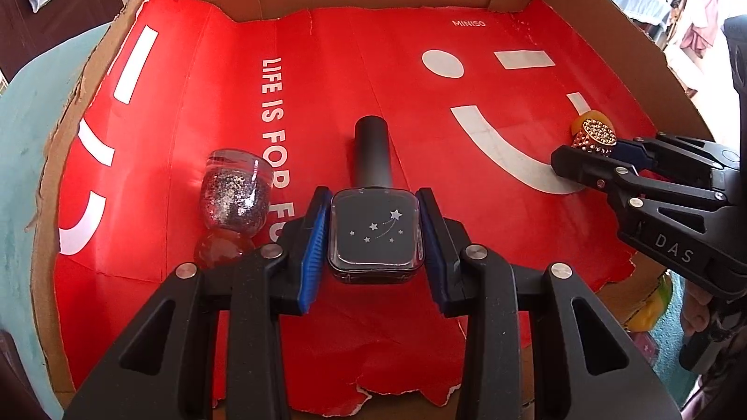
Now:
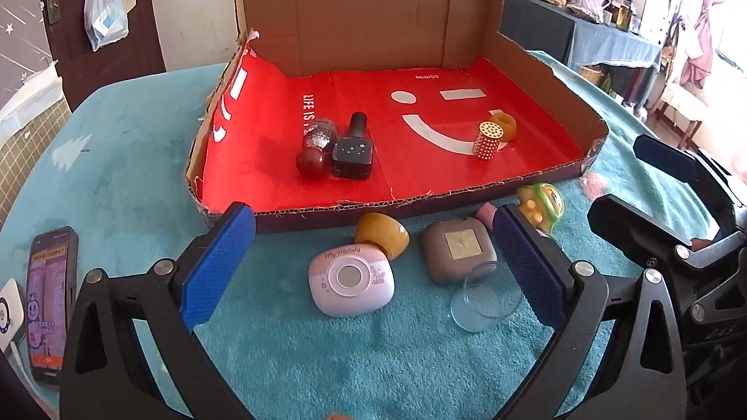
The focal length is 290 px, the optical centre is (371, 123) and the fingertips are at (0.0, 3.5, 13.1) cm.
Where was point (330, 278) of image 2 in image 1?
out of view
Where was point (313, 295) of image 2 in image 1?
out of view
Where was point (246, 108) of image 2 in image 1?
[151, 108]
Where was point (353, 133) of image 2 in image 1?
[369, 176]
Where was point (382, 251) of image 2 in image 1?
out of view
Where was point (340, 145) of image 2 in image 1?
[343, 219]
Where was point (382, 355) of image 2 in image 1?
out of view
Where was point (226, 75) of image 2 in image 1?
[95, 62]
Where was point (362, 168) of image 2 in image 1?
[400, 276]
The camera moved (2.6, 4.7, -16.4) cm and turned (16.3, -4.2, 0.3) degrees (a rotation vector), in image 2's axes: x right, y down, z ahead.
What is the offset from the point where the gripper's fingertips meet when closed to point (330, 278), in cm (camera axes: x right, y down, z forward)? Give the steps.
In image 1: out of view, so can't triangulate
Depth by eye: about 15.3 cm
Right of the camera: about -2.5 cm
Down from the camera: about 9.2 cm
Offset = (right, down, depth) - fingertips = (-2.5, 9.2, 15.3) - (0.0, 3.5, 13.1) = (-2.5, 5.7, 2.2) cm
Between the fingers? no
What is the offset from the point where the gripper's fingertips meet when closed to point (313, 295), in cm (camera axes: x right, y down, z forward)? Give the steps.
In image 1: out of view, so can't triangulate
Depth by eye: about 14.9 cm
Right of the camera: about -3.5 cm
Down from the camera: about 10.3 cm
Offset = (right, down, depth) - fingertips = (-3.5, 10.3, 14.9) - (0.0, 3.5, 13.1) = (-3.5, 6.8, 1.8) cm
Between the fingers? no
